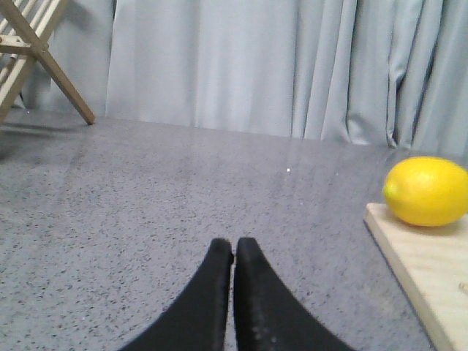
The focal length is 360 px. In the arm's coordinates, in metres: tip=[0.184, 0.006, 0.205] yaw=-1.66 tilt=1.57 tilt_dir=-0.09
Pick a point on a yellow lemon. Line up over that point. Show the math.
Yellow lemon: pixel (426, 190)
Where the gripper would land: below the picture
Gap right in the picture ≈ 0.178 m
Gap up in the picture ≈ 0.190 m
Picture right, in the arm's axes = (cos(yaw), sin(yaw)) = (cos(-1.66), sin(-1.66)) = (-0.089, -0.996)
Picture up, in the arm's axes = (-sin(yaw), cos(yaw)) = (0.996, -0.089)
Move = gap right · picture right + gap up · picture up = 0.178 · (-0.089, -0.996) + 0.190 · (0.996, -0.089) = (0.173, -0.194) m
Goal = tip + move = (0.184, 0.006) + (0.173, -0.194) = (0.357, -0.188) m
Distance to move = √(0.173² + (-0.194)²) = 0.260 m
Already lined up (within 0.02 m)? 0.260 ≥ 0.02, so no
